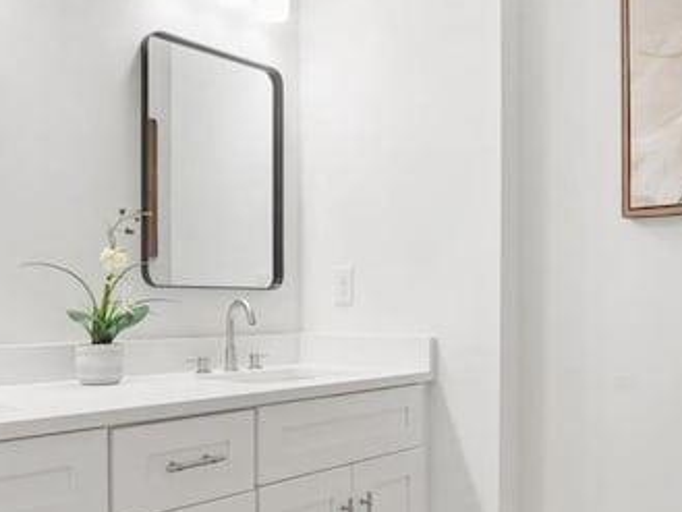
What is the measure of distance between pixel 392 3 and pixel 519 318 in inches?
40.2

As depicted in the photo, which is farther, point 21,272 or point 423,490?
point 423,490

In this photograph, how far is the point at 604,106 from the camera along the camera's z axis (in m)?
2.01

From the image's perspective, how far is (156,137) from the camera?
6.74 feet

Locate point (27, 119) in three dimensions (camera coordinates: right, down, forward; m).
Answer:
(-0.77, -0.33, 1.78)

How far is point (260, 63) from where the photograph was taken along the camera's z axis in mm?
2399

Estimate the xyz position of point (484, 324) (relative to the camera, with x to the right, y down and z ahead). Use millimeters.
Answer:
(389, 191, 2027)

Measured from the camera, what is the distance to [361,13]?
7.82ft

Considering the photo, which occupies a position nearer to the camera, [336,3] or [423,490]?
[423,490]

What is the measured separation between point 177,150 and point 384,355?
33.8 inches

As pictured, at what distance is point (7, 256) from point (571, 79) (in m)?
1.54

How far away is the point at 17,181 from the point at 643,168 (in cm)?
155

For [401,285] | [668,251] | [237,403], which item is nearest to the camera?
[237,403]

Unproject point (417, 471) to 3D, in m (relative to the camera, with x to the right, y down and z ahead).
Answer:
(0.22, 0.61, 2.05)

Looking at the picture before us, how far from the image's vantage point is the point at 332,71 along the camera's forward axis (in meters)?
2.44

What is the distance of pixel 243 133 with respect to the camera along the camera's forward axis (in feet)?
7.65

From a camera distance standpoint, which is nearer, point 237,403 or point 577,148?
point 237,403

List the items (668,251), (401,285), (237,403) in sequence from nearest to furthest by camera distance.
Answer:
(237,403) < (668,251) < (401,285)

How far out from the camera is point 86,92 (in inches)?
75.2

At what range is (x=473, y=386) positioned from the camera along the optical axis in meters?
2.04

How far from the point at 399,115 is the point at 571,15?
53cm

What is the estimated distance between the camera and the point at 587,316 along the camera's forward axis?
1.99 m

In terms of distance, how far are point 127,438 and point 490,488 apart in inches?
42.9
